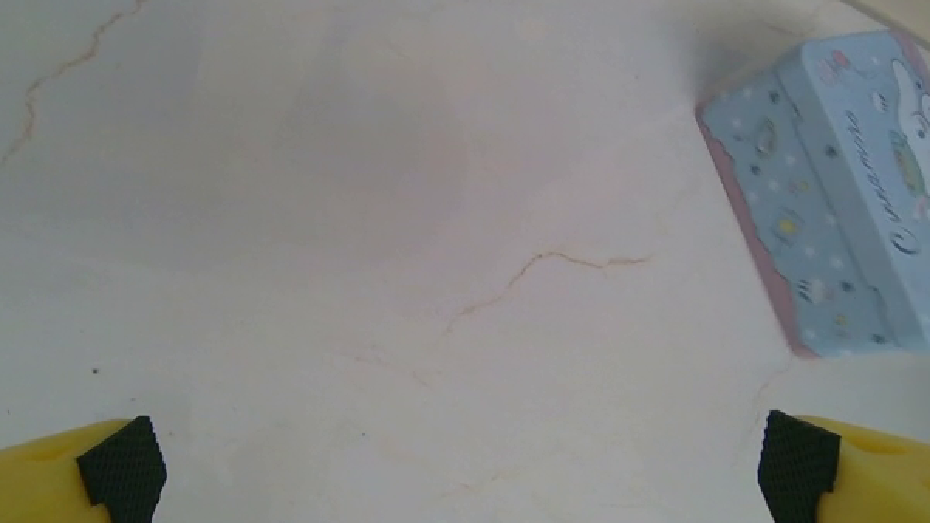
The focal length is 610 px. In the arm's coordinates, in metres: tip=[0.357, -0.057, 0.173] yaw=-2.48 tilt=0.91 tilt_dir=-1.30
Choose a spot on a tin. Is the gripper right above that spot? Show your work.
Tin: at (864, 184)
Going straight down, the gripper lands at: (276, 444)
Offset right in the picture ≈ 0.270 m
Offset up in the picture ≈ 0.122 m
Picture right, in the arm's axes = (cos(yaw), sin(yaw)) = (cos(-2.48), sin(-2.48)) = (-0.789, -0.614)
Picture up, in the arm's axes = (-sin(yaw), cos(yaw)) = (0.614, -0.789)
Move = offset right × picture right + offset up × picture up = 0.270 × (-0.789, -0.614) + 0.122 × (0.614, -0.789) = (-0.138, -0.262) m
Goal = tip + move = (0.357, -0.057) + (-0.138, -0.262) = (0.219, -0.319) m
Distance to move = √((-0.138)² + (-0.262)²) = 0.296 m
Lined up (within 0.02 m)? 0.296 ≥ 0.02, so no
